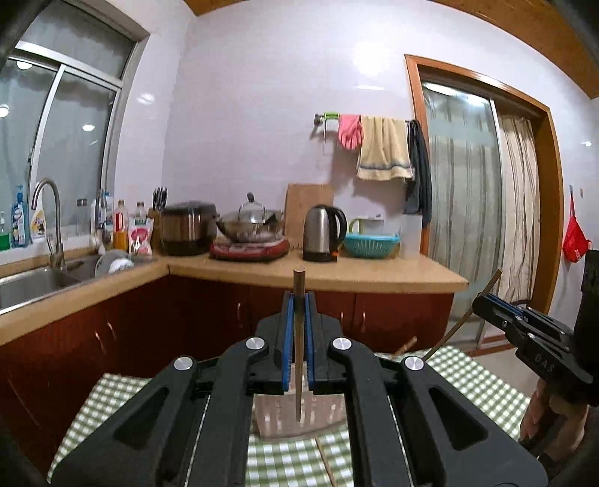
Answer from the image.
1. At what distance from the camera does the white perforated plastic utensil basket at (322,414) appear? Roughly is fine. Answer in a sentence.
The depth of the white perforated plastic utensil basket at (322,414) is 0.31 m.
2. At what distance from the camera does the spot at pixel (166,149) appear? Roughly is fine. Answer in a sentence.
The depth of the spot at pixel (166,149) is 1.39 m.
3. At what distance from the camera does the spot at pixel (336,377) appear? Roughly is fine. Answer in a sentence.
The depth of the spot at pixel (336,377) is 0.07 m.
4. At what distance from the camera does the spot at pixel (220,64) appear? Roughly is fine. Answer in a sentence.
The depth of the spot at pixel (220,64) is 1.24 m.
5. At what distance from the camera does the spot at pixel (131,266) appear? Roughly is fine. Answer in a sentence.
The depth of the spot at pixel (131,266) is 0.71 m.
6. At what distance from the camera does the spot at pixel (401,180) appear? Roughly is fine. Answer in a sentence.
The depth of the spot at pixel (401,180) is 1.17 m.
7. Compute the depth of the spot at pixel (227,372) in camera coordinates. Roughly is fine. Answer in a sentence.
In camera coordinates, the spot at pixel (227,372) has a depth of 0.06 m.
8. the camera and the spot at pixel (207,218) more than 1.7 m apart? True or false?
False.
